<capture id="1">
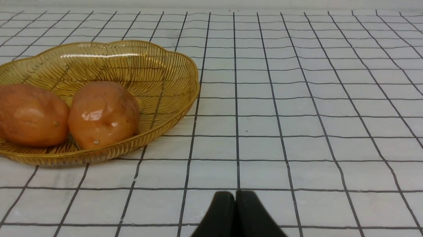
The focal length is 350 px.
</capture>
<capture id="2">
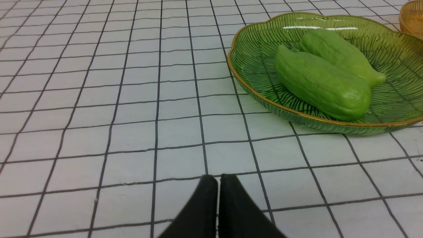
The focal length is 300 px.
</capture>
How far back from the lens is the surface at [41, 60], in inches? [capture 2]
16.8
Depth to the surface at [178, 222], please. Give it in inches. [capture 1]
11.2
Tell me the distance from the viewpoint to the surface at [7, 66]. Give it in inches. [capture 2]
16.3
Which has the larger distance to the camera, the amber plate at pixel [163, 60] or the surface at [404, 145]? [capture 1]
amber plate at pixel [163, 60]
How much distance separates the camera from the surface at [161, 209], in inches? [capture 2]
9.7
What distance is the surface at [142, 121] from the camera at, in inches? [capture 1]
15.9
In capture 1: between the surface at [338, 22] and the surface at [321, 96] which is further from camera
surface at [338, 22]
